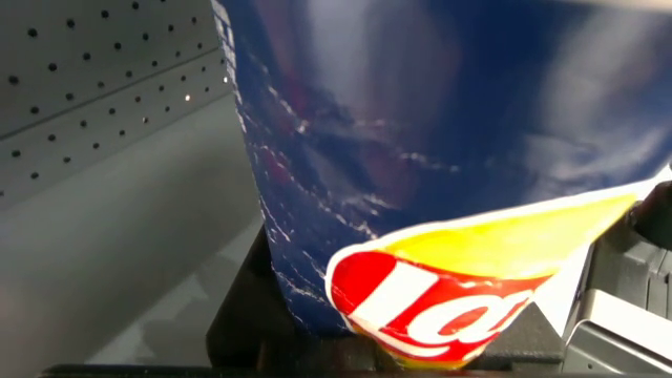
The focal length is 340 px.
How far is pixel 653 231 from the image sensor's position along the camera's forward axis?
1.503 ft

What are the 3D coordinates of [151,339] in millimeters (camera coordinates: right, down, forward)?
(-115, 92, 213)

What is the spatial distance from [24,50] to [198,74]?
0.468 ft

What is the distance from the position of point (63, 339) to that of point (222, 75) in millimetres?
278

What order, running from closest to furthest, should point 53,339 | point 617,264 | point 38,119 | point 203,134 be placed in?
point 53,339
point 38,119
point 203,134
point 617,264

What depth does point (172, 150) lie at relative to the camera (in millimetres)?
328

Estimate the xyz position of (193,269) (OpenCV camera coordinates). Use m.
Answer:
(-0.104, 0.056, 0.253)

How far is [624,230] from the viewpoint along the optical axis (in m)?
0.484

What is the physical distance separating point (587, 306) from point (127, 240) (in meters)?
0.498

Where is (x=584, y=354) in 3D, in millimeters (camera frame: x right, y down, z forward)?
(294, 190, 401)

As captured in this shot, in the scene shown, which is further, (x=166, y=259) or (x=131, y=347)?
(x=166, y=259)

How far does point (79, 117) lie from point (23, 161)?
0.051 metres

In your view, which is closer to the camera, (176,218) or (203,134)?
(176,218)

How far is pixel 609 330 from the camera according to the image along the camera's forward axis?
386 mm

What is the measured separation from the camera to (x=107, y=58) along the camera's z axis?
0.273m

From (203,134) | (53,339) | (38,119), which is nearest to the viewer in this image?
(53,339)

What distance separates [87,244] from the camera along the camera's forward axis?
9.94 inches

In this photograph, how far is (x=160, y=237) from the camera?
0.266m

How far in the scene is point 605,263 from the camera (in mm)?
453

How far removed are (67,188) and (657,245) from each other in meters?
0.685

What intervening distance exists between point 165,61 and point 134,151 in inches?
3.49

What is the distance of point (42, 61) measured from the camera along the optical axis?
9.45 inches

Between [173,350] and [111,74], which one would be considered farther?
[111,74]
